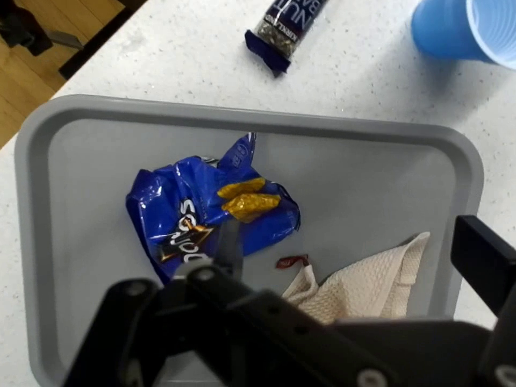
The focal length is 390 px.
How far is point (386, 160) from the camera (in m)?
0.37
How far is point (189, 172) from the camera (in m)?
0.31
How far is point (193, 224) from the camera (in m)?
0.31
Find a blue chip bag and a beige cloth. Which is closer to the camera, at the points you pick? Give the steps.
Blue chip bag: pixel (190, 195), depth ≈ 30.7 cm
Beige cloth: pixel (364, 291), depth ≈ 37.8 cm
Comparison: 30.7 < 37.8
Closer to the camera: blue chip bag
